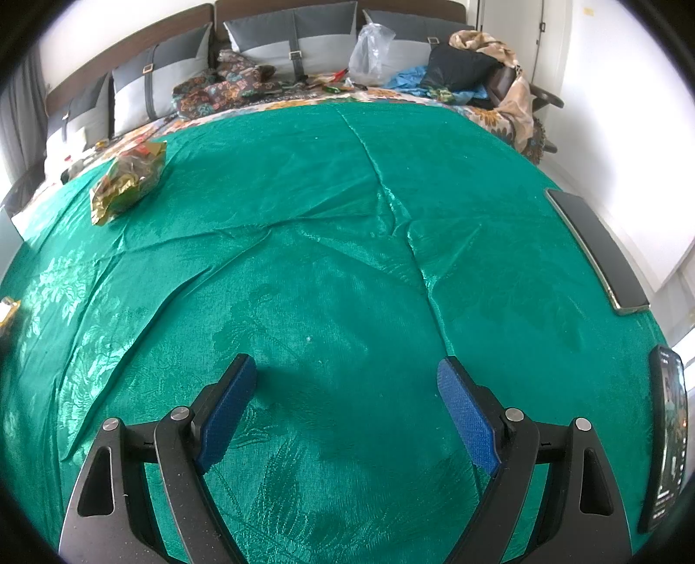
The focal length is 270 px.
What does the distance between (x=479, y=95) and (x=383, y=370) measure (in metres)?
1.148

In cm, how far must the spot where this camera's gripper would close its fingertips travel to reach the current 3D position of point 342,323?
1.9

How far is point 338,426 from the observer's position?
0.331ft

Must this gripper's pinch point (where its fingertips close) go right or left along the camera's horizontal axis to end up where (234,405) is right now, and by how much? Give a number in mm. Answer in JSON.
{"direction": "left", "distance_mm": 42}

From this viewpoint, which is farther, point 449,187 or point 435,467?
point 449,187

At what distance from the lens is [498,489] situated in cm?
4.0

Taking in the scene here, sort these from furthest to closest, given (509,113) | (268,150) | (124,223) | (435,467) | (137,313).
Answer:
(509,113) → (268,150) → (124,223) → (137,313) → (435,467)

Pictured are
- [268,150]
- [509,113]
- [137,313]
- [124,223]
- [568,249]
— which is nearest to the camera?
[137,313]

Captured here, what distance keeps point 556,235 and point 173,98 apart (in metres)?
1.157

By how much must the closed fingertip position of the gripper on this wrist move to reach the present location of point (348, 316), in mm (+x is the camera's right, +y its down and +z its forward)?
(1, -22, 5)

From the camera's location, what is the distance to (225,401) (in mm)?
79

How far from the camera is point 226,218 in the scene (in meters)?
0.187

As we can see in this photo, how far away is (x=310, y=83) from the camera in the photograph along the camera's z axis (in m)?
0.770

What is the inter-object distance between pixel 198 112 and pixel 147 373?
0.934 m

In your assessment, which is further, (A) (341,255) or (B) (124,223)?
(B) (124,223)

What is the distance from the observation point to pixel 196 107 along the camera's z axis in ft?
2.181

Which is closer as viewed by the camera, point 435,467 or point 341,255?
point 435,467

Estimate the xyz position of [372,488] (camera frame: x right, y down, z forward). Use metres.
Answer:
(0.011, 0.080, 0.084)

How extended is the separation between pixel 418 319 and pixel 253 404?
89mm

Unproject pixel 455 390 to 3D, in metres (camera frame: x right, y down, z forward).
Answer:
(0.043, 0.040, 0.091)

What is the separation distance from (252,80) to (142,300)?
34.45 inches

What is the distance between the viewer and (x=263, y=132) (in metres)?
0.307

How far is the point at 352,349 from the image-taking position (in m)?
0.123

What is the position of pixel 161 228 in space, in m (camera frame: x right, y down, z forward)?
(-0.155, -0.049, 0.186)

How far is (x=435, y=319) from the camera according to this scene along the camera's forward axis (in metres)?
0.132

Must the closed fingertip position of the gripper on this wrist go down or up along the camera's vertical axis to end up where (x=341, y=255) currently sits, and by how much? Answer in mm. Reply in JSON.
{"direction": "up", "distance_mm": 55}

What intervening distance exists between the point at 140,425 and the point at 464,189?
0.266m
